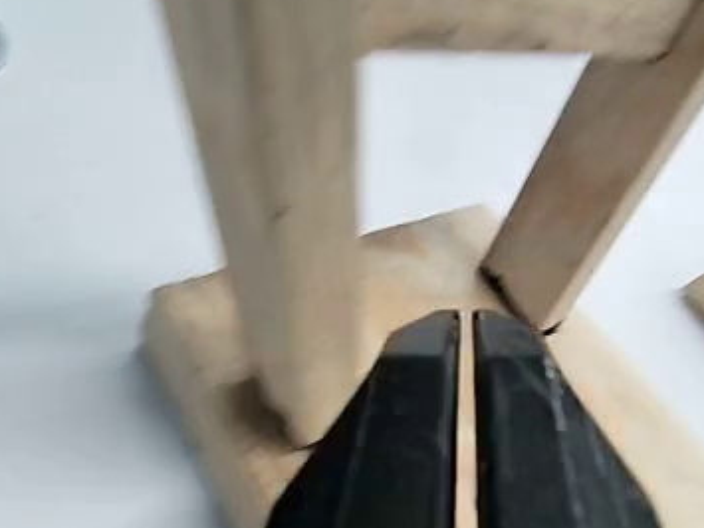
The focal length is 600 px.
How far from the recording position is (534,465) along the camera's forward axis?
0.195 feet

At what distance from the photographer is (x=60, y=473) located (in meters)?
0.17

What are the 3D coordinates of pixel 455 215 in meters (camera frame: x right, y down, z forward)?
(0.043, -0.020, 0.245)

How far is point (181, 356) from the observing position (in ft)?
0.59

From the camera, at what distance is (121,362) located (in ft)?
0.66

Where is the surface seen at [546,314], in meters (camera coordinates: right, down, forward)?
(0.070, 0.019, 0.209)

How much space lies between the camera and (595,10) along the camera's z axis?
0.13 m

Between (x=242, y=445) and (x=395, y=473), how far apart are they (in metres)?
0.11

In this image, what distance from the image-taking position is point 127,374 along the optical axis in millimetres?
198

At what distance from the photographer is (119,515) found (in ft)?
0.56

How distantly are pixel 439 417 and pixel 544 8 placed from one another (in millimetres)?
96

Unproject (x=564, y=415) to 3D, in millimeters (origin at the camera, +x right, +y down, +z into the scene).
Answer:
(24, 17, 65)

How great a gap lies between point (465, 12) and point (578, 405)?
0.08 metres

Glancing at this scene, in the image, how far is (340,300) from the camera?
12.5 cm

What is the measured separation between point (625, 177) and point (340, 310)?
106 mm

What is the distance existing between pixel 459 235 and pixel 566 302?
5.2cm

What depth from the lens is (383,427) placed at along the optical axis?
0.219 ft

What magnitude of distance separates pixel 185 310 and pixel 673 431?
16.9cm
